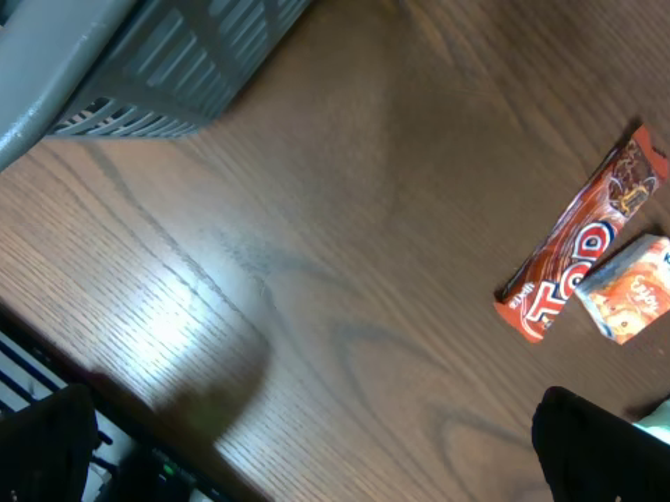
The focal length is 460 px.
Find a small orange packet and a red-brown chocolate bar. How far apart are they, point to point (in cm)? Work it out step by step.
Small orange packet: at (627, 293), depth: about 33.4 cm
Red-brown chocolate bar: at (631, 175), depth: about 33.6 cm
Gap in the image plane: about 8.9 cm
Depth gap = 33.6 - 33.4 = 0.2 cm
Distance = sqrt(gap in the image plane^2 + depth gap^2) = sqrt(8.9^2 + 0.2^2) = 8.9 cm
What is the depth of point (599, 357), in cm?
37.5
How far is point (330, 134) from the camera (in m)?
0.35
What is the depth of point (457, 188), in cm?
35.8
